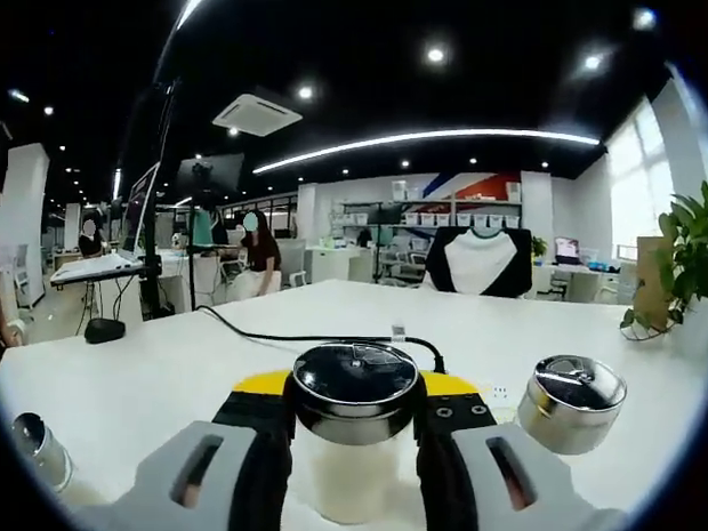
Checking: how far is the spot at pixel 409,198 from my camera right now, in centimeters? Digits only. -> 490.0
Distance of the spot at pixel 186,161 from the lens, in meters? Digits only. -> 1.463
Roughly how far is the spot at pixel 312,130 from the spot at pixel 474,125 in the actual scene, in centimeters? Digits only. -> 267.3
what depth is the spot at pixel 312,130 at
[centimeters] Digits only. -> 358.6
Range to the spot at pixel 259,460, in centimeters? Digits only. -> 4.4
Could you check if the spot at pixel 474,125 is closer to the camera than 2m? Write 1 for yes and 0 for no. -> 0
